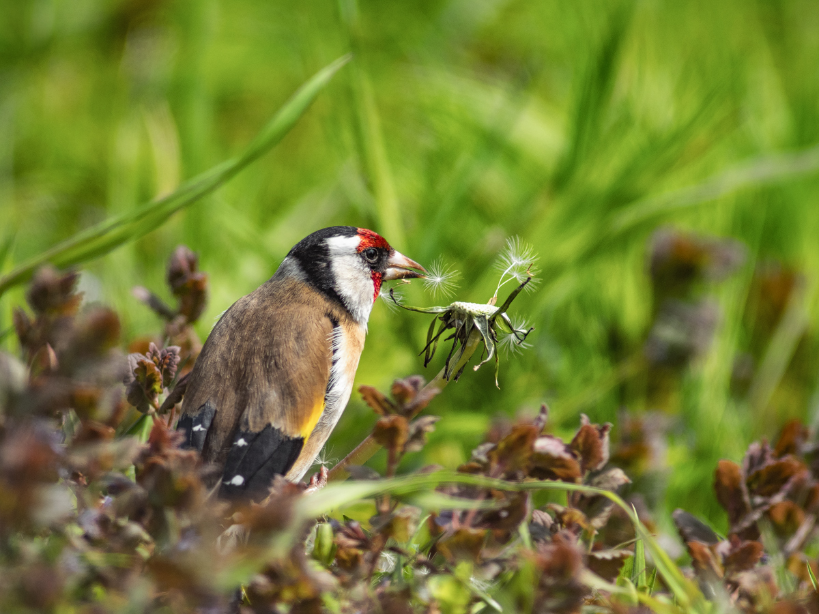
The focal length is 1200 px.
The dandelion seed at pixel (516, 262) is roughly 9 mm across.
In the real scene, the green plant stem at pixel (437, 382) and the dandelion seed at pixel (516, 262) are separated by 36 mm, point to point.
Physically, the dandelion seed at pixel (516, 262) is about 15 mm in length.
